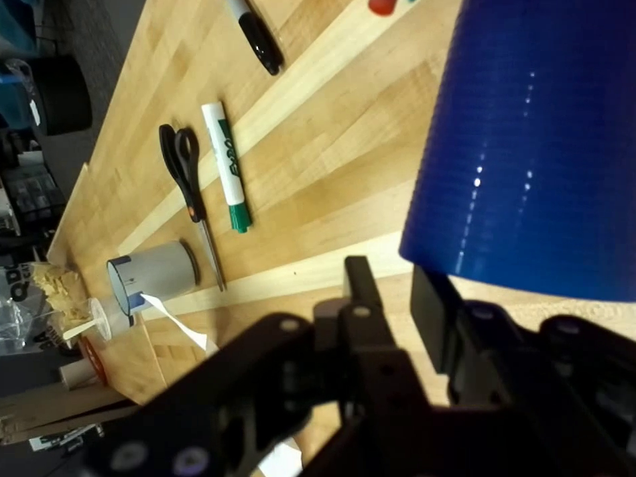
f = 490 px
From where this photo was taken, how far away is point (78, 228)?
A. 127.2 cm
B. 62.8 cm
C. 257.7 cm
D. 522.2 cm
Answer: A
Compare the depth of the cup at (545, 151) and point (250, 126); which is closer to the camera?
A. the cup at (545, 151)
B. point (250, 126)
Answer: A
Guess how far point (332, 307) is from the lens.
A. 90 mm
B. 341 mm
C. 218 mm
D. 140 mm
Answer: D
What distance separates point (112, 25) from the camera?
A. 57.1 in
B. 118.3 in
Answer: B
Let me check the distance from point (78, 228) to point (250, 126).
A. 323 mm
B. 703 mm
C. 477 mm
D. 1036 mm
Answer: D
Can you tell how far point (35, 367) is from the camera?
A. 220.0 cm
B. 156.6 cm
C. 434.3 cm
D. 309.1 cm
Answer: C
